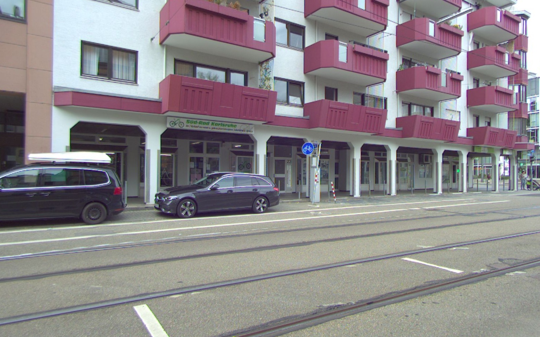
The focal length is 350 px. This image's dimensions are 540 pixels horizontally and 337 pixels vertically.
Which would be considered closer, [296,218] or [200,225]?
[200,225]

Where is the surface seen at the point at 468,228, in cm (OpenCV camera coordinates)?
(503, 147, 893)

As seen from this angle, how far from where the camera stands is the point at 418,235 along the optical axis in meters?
7.98

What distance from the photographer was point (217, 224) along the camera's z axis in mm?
9452

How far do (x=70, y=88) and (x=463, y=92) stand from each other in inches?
1025

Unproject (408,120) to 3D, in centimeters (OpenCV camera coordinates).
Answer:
(827, -278, 2096)

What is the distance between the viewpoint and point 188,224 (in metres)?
9.30

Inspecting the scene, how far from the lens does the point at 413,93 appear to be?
75.0ft

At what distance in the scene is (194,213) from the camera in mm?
12157

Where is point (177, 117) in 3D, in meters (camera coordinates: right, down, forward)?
(-3.74, -2.01, 14.14)

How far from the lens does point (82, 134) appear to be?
52.2 ft

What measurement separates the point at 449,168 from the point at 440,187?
5.28m

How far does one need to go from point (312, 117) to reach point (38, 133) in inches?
443

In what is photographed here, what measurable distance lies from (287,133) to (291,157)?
5210 millimetres

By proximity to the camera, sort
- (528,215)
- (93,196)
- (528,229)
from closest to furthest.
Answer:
(528,229)
(93,196)
(528,215)

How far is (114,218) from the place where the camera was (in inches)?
422

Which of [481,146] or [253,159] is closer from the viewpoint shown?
[253,159]

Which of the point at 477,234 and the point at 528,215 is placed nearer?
the point at 477,234

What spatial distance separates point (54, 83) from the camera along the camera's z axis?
466 inches

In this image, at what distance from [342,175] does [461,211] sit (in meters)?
12.6

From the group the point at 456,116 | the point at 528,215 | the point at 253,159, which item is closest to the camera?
the point at 528,215

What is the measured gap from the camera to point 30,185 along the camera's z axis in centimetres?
940

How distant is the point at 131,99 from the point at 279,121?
21.9ft
